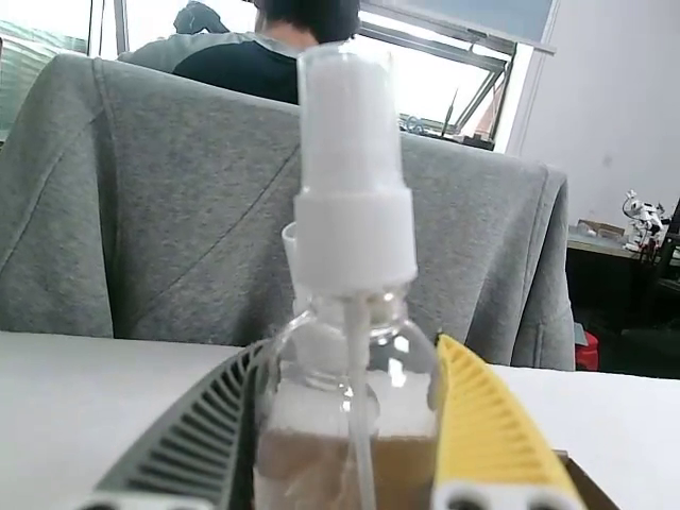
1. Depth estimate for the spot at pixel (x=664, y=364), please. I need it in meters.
The camera is 1.359 meters from the spot at pixel (x=664, y=364).
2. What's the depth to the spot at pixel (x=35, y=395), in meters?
0.288 meters.
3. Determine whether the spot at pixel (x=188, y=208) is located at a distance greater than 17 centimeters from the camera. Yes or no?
Yes
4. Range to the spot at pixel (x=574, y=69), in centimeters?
Around 203.5 centimeters.
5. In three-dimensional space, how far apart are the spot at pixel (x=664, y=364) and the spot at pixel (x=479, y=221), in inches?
About 50.9 inches apart.
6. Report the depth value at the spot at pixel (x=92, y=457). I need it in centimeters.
24.6 centimeters, roughly.
